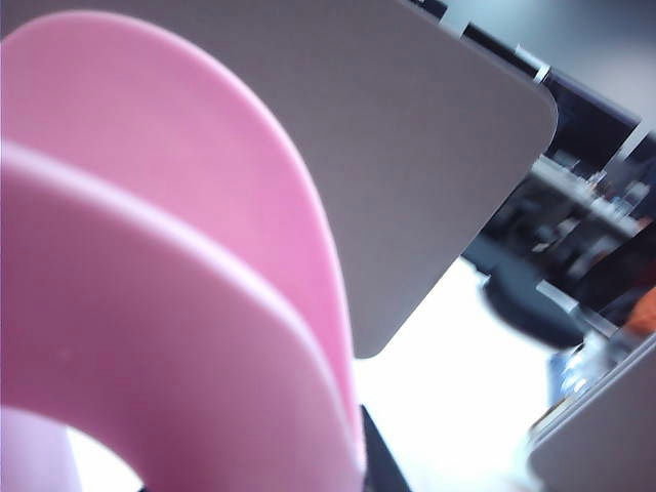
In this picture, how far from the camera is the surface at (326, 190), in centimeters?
about 43.8 centimeters
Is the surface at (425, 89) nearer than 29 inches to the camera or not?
yes
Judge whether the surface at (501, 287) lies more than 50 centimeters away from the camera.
yes
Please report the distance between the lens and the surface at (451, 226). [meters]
about 0.424 meters
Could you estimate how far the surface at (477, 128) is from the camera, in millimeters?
about 386 millimeters
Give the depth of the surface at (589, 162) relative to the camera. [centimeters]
about 313.7 centimeters
